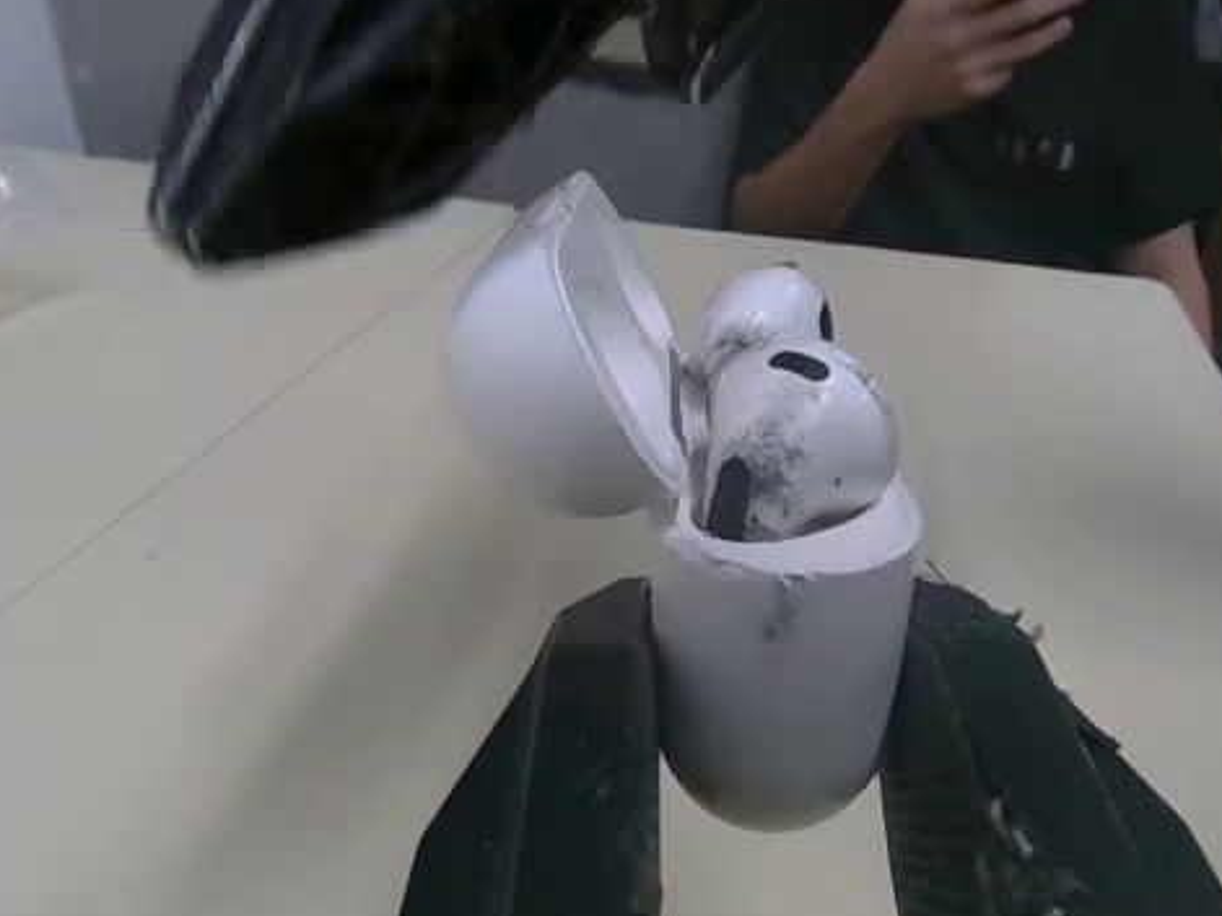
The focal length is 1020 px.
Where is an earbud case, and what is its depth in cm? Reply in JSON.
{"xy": [779, 637], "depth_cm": 7.1}
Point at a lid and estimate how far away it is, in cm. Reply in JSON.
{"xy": [561, 338], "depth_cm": 7.1}
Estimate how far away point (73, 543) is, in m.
0.313
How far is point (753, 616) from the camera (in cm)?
7.1
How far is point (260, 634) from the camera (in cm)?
27.5
